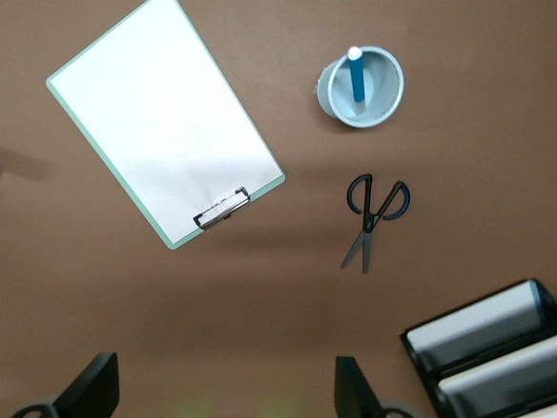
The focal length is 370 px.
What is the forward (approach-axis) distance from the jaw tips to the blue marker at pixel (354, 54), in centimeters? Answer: Approximately 27.2 cm
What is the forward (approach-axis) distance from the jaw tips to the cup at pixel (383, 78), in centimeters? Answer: Approximately 33.6 cm
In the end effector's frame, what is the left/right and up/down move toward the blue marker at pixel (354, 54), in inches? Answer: Right: 4.9 in / up: 8.9 in
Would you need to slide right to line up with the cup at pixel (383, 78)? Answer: Yes
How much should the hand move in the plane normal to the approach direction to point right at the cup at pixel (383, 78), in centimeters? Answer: Right: 18.2 cm / up: 21.9 cm
